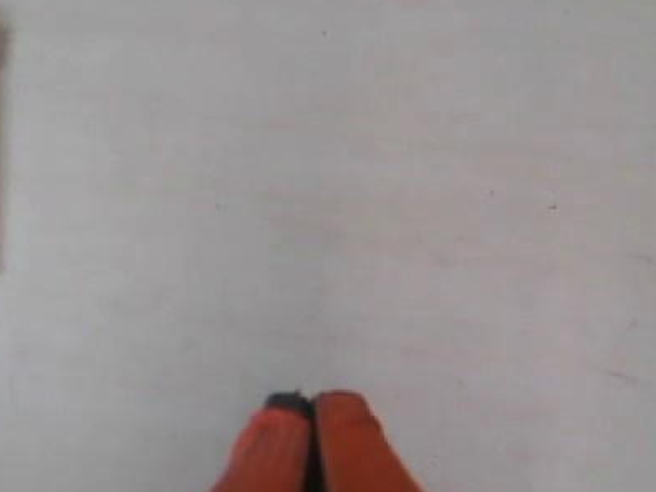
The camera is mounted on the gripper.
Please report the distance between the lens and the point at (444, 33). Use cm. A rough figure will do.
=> Looks like 30 cm.
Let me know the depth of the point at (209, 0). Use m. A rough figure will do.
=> I'd say 0.32 m.
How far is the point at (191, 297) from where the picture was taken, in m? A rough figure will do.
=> It's roughly 0.30 m from the lens.
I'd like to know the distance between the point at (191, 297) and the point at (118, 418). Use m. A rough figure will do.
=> roughly 0.05 m
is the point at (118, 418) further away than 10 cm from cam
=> yes
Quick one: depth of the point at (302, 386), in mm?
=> The point at (302, 386) sits about 293 mm away.
